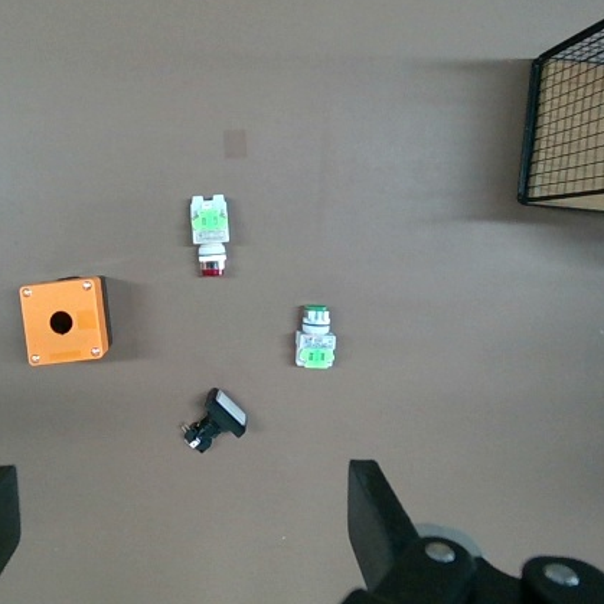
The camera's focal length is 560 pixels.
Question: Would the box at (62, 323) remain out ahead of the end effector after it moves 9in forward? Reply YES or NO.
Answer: YES

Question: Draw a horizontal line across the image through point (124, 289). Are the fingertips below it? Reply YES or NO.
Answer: YES

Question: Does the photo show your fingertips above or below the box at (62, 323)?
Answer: below

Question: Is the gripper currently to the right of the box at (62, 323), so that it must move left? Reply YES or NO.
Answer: YES

